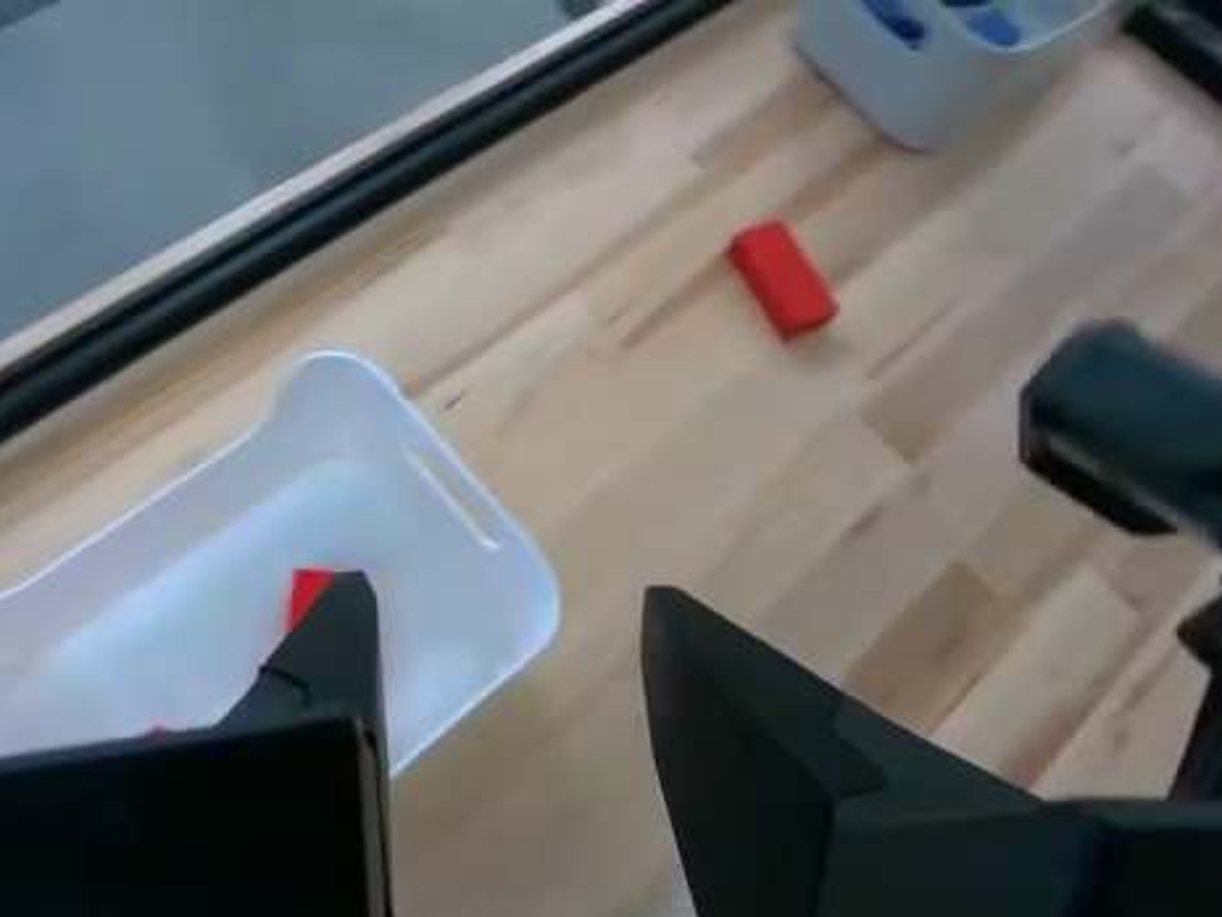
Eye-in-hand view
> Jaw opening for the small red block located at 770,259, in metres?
Close to 0.034 metres.
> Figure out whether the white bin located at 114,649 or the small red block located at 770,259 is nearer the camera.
The white bin is nearer the lens.
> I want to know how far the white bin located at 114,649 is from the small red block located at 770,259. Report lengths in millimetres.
I'd say 359 millimetres.
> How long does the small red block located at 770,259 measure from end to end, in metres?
I'd put the small red block located at 770,259 at 0.064 metres.
